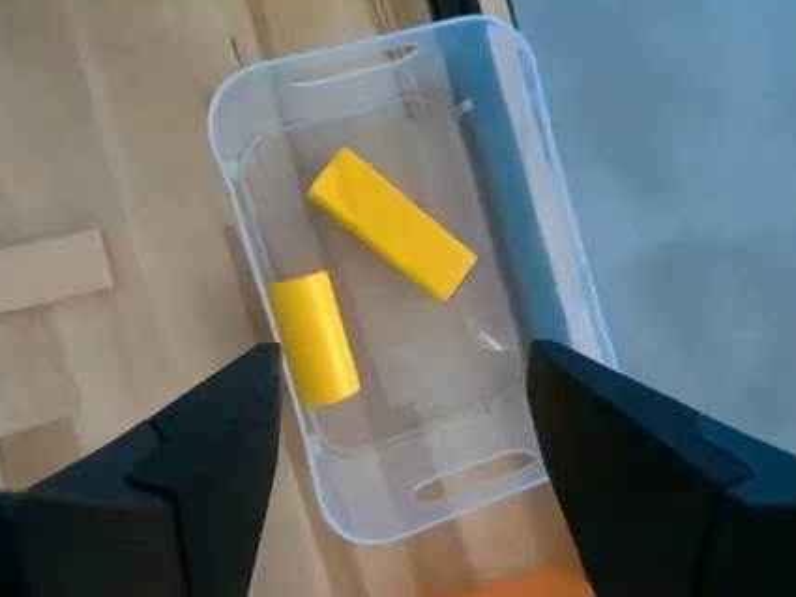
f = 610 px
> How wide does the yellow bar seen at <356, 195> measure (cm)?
~3.1cm
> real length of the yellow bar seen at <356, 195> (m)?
~0.090m
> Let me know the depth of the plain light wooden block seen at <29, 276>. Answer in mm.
~281mm
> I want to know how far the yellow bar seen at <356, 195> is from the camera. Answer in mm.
~302mm
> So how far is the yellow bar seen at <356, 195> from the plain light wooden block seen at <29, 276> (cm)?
~15.9cm
